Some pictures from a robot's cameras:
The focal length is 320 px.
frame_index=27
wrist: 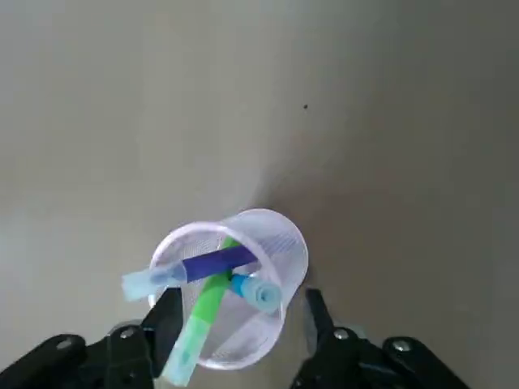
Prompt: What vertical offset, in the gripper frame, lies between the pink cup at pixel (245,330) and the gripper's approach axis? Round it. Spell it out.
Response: Down: four centimetres.

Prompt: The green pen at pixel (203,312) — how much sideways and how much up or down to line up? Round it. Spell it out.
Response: Left: three centimetres; down: three centimetres.

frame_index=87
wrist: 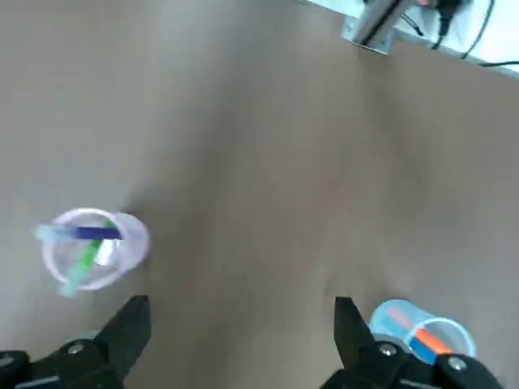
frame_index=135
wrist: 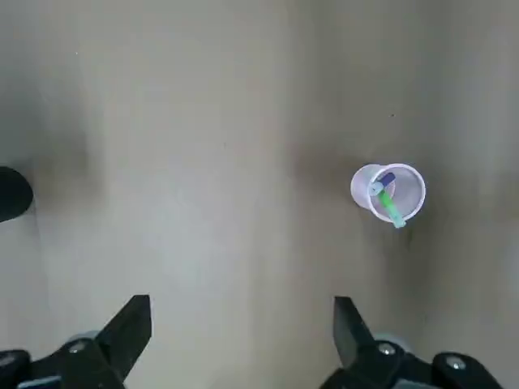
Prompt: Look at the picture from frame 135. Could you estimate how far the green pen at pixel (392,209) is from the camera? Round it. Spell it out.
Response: Forty-seven centimetres.

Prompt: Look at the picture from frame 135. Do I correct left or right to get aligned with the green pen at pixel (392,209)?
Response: Right.

